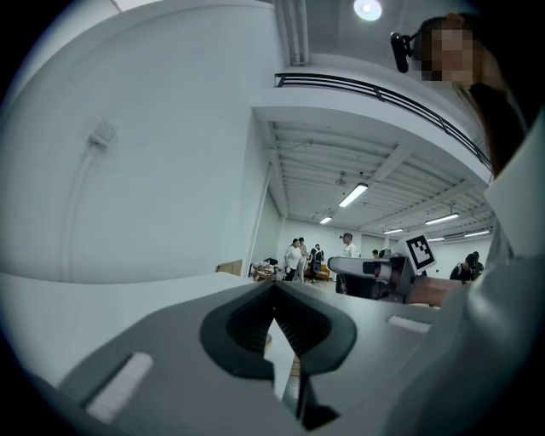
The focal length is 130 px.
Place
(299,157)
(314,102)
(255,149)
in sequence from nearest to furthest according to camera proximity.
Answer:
(314,102) → (255,149) → (299,157)

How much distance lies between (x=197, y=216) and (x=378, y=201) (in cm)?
417.4

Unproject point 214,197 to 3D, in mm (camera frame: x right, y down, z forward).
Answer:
(-460, -164, 960)

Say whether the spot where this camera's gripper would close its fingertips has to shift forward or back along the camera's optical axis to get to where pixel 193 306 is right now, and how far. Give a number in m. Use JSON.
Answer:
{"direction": "back", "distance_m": 0.048}

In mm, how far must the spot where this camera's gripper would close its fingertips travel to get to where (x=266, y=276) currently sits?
2865

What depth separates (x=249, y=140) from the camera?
1324 millimetres

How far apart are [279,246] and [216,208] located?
12.765 ft

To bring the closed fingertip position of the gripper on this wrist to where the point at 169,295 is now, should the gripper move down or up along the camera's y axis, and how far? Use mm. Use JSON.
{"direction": "down", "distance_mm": 256}

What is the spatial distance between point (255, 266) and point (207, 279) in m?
2.287

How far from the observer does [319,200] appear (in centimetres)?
396.4

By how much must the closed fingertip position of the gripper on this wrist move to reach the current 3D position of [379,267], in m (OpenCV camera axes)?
(0.169, 0.030, 0.059)

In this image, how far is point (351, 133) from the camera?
1476mm

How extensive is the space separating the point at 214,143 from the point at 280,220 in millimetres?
4246

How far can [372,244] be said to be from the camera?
447.2cm

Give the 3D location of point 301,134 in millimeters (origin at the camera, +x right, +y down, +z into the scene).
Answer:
(444, -1287, 1770)

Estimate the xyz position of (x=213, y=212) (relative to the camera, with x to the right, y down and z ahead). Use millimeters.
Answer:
(-476, -43, 983)

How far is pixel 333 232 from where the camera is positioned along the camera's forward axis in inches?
177.39

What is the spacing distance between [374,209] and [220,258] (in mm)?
4559

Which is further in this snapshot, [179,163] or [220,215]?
[220,215]

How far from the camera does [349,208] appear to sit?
154.98 inches

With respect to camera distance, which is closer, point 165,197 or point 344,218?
point 165,197

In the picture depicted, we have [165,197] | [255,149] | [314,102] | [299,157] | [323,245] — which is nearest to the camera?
[165,197]

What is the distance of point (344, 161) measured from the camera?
6.763ft

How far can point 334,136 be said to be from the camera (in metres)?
1.627

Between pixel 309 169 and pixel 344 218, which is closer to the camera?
pixel 309 169

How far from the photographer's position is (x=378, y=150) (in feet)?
5.111

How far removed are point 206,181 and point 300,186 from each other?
2.910 metres
